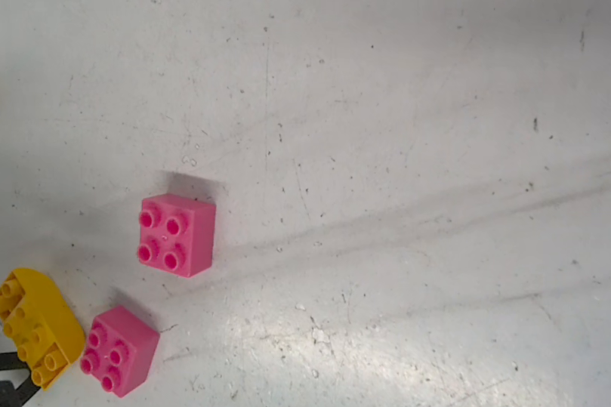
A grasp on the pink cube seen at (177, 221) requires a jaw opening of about 3.6 centimetres.
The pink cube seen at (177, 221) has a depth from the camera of 24.0 centimetres.
